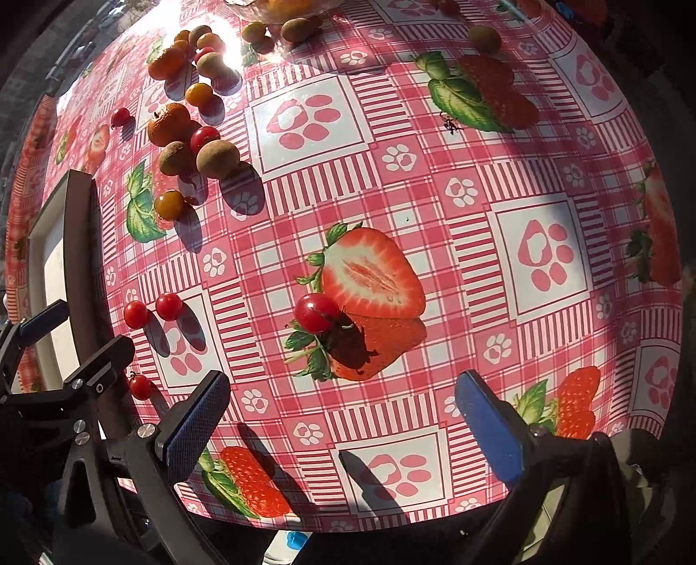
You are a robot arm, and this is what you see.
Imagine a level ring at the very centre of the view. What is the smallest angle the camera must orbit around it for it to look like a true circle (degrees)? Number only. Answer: 7
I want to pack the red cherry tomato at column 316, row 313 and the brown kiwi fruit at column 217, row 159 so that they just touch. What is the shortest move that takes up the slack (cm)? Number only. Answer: 8.9
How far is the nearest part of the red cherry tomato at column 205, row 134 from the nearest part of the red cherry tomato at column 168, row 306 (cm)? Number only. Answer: 9.5
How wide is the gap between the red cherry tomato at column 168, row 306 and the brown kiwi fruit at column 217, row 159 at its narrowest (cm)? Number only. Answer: 7.8
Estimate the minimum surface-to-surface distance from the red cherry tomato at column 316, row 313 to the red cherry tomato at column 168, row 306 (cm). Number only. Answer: 8.3
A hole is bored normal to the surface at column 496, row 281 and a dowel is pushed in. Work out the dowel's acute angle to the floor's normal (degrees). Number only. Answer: 0
